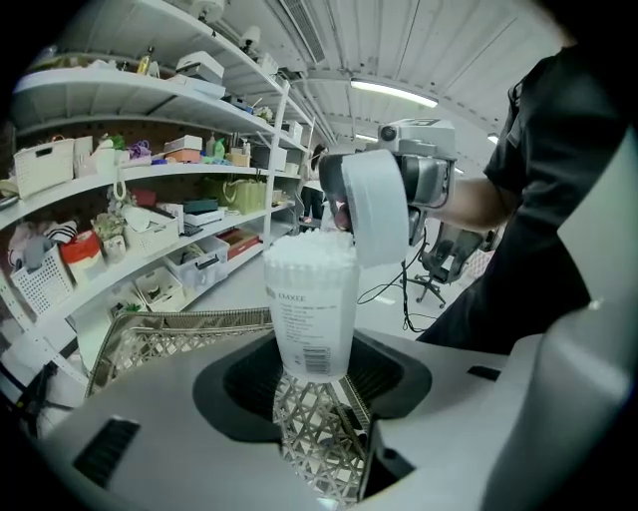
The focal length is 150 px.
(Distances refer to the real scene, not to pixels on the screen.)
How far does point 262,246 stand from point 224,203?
68.5cm

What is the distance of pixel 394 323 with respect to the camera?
4.303 feet

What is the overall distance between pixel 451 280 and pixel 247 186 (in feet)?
7.72

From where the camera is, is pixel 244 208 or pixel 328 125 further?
pixel 328 125

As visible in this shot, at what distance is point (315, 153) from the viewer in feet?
6.60

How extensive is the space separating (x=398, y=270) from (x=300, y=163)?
7.560ft

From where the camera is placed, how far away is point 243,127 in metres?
1.06

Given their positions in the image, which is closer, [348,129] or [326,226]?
[326,226]

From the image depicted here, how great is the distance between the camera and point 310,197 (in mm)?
2286

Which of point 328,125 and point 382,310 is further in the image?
point 328,125

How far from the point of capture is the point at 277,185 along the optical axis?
235.6 centimetres

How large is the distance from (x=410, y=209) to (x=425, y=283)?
7.151 ft

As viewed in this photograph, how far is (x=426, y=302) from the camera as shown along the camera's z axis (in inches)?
63.27

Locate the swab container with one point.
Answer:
(311, 305)

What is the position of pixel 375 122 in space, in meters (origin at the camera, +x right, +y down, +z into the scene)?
(1.604, -3.513, 3.041)

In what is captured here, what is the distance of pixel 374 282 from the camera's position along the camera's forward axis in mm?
1839

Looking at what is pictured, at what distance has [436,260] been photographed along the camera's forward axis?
1.45m

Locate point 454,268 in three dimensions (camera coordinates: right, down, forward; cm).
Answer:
(155.7, 15.3, 132.2)
